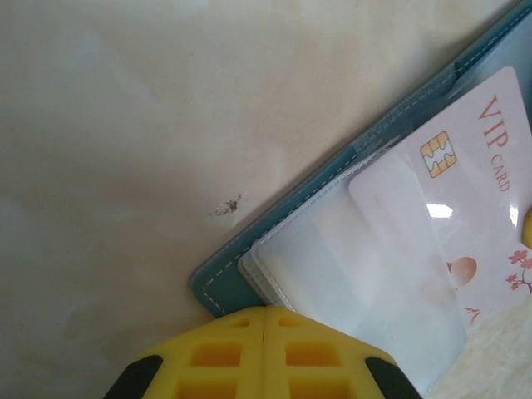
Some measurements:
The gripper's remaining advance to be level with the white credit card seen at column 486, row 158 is 0.024 m.
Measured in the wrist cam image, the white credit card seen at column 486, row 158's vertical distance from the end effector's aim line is 0.041 m up.
